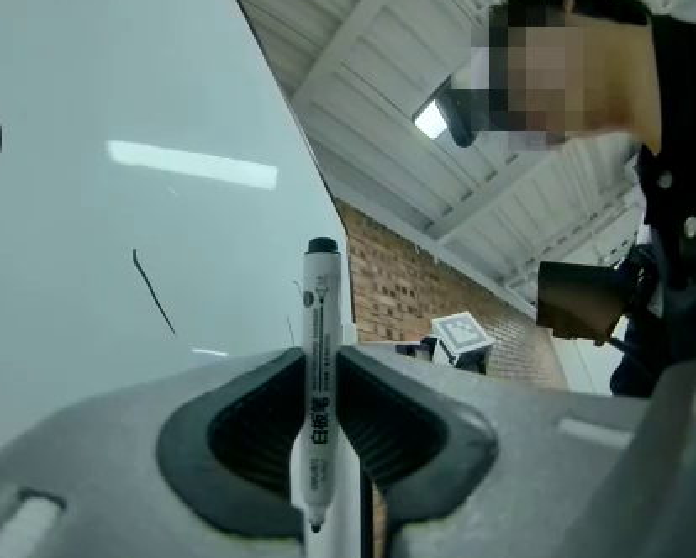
Estimate how far from the lens pixel (x=121, y=239) is. Measure in millimeters.

100 mm

Find the real distance, not the image one, between pixel (x=522, y=355) and the marker seen at (x=316, y=365). Measure in millimeters.

3181 mm

Camera-to-marker seen at (x=316, y=365) range, in millimeters?

100 mm

So is pixel (x=362, y=165) further from the camera than 1200 mm, would you say? Return a boolean.

true

Between pixel (x=226, y=120) and pixel (x=394, y=15), which is further from where the shot was taken?

pixel (x=394, y=15)

What's nearer the camera in this picture, pixel (x=522, y=355) or pixel (x=174, y=310)?

pixel (x=174, y=310)

How far from the camera would you say pixel (x=153, y=231) is, in millimeters?

120 mm

Tell me how far it is between pixel (x=174, y=310) and pixel (x=153, y=231). Measure in millimeters.

48 mm

